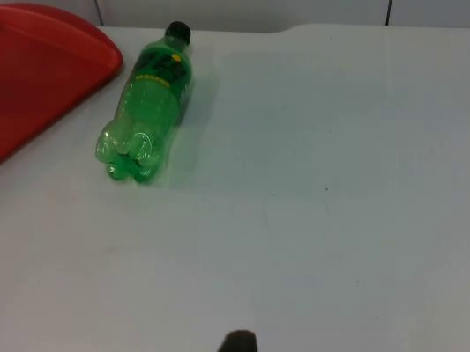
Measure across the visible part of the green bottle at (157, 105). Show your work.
True span ≈ 5.9 cm
Edges: (124, 89), (178, 116)
Span in pixels = √((178 - 124)² + (116 - 89)²) = 60 px
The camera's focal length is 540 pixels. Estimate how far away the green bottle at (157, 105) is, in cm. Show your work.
Distance from the camera = focal length × true span / span in pixels = 540 × 5.9 / 60 = 53.1 cm
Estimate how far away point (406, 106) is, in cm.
60.9
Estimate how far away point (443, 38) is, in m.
0.700
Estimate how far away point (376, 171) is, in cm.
54.2
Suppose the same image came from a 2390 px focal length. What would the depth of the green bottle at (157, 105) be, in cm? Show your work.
Distance from the camera = focal length × true span / span in pixels = 2390 × 5.9 / 60 = 235.0 cm
